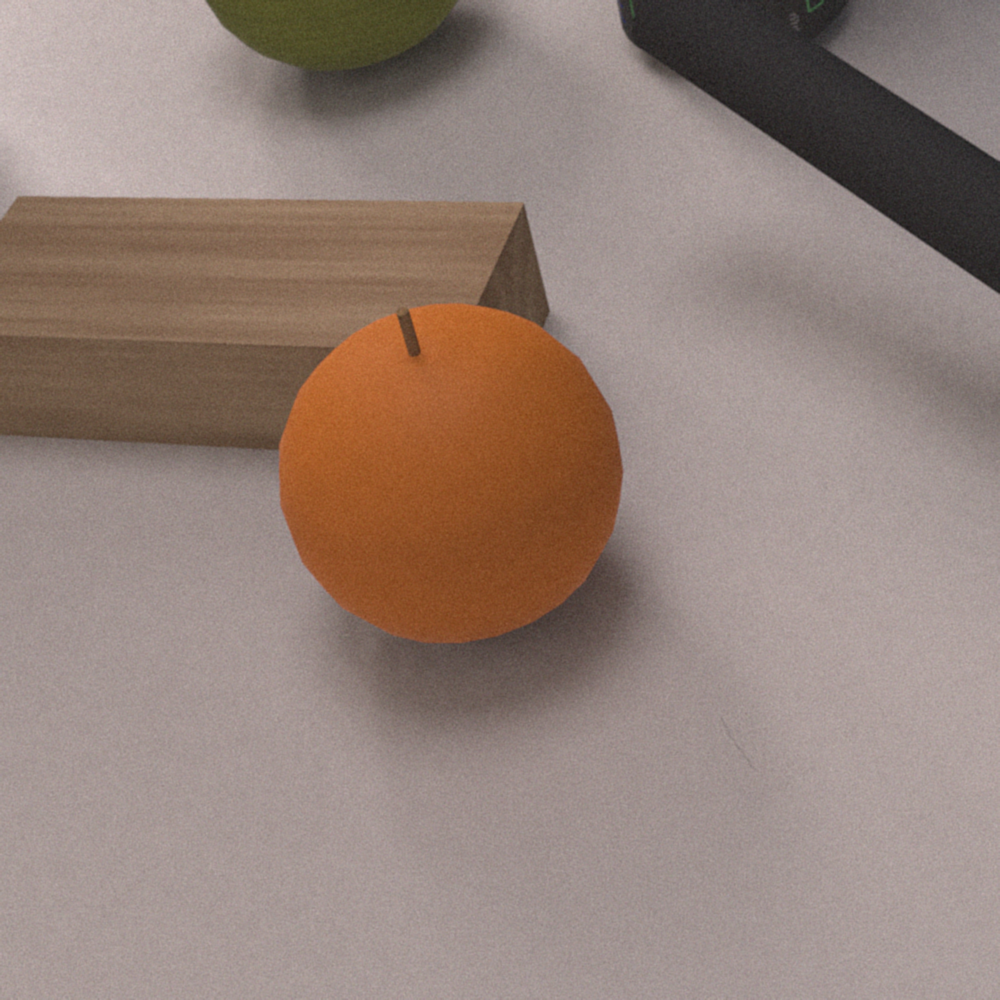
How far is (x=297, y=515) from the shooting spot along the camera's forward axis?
442 mm

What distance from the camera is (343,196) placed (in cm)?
59.4

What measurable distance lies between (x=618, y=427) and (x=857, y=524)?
0.208ft

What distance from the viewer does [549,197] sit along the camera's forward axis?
0.57 meters

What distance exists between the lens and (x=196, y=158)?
0.62 m

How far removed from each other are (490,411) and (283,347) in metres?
0.09

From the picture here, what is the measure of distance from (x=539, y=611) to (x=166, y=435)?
0.13m

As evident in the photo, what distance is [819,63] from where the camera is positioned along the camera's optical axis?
0.47m

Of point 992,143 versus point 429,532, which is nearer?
point 429,532

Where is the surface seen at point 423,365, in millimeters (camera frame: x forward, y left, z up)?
(433, 14, 25)

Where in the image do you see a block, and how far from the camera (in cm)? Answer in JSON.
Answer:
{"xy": [224, 304], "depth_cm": 51.5}

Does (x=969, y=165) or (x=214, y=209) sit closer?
(x=969, y=165)

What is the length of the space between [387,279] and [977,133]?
15.5cm

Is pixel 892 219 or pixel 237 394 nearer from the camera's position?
pixel 892 219

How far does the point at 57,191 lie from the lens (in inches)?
24.56

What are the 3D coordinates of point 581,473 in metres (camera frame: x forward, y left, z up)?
(0.435, -0.015, 0.005)

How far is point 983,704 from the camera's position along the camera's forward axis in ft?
1.40

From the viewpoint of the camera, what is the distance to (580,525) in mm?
437
